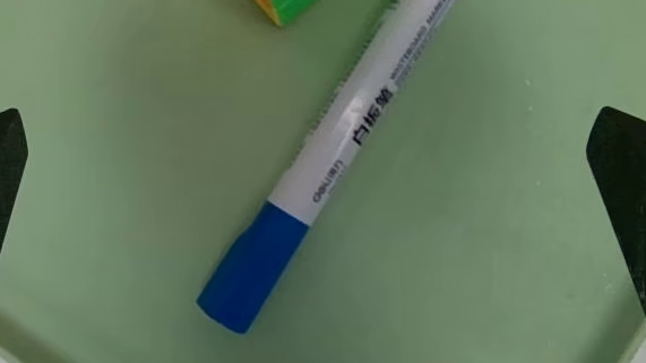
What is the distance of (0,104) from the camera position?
235 mm

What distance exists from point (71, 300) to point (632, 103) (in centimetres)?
18.4

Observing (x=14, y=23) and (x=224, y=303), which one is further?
(x=14, y=23)

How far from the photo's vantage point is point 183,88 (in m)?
0.23

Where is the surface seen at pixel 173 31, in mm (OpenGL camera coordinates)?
(-49, 49, -235)

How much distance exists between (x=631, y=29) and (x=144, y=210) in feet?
0.53

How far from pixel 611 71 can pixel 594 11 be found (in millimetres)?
19

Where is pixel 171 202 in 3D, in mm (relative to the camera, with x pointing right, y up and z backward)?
(-49, -7, -232)

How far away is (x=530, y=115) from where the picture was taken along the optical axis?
23.1 centimetres

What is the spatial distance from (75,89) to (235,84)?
0.05 metres

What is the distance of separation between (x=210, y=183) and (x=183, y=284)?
0.03 meters

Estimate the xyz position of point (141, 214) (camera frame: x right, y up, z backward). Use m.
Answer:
(-0.058, -0.011, -0.232)

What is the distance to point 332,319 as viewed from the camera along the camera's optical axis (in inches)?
8.99

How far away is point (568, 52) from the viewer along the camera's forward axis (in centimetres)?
23.2

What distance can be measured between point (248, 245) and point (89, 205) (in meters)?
0.06

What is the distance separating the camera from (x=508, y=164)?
0.23 meters

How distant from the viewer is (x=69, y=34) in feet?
0.78

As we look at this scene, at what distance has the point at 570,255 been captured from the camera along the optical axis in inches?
8.99

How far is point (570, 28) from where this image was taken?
23.3 cm
